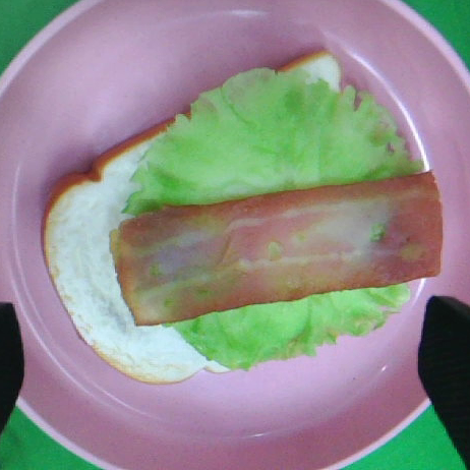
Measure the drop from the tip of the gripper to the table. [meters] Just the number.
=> 0.098
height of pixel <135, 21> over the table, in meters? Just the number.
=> 0.020
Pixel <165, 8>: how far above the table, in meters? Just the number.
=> 0.021
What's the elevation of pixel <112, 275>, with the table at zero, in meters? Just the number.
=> 0.023
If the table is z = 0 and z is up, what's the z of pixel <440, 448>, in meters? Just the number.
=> 0.000
